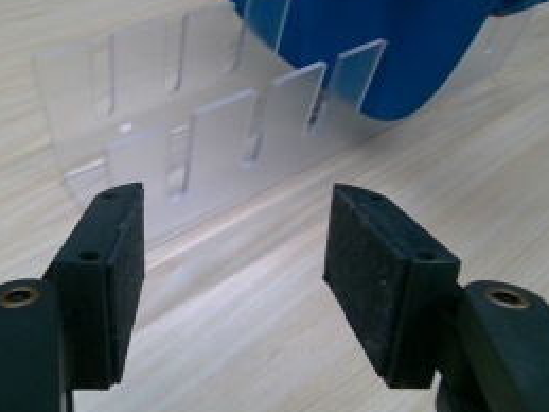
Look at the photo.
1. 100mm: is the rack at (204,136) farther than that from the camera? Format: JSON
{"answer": true}
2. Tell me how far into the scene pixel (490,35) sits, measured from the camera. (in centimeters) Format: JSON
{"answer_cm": 29.7}
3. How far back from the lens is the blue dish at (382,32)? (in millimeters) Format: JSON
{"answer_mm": 228}
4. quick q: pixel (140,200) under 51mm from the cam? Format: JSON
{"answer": false}
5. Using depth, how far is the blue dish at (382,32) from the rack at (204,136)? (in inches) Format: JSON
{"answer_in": 4.2}
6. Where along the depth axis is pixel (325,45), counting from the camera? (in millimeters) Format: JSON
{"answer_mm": 254}
